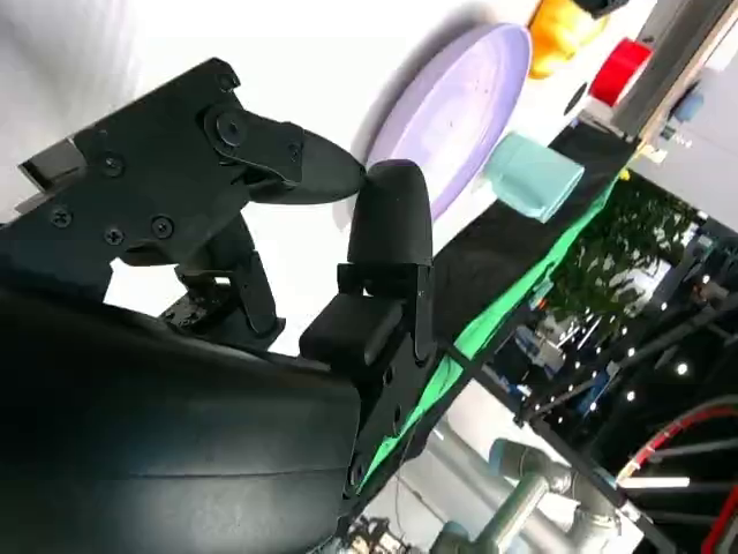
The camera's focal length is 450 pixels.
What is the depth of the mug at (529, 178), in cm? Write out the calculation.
True span ≈ 7.9 cm
Endpoints: (513, 208), (546, 148)
Span in the image = √((546 - 513)² + (208 - 148)²) = 68 px
Distance from the camera = focal length × true span / span in the image = 450 × 7.9 / 68 = 52.3 cm
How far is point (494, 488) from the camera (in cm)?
163.1
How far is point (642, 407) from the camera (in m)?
4.720
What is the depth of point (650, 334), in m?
4.737
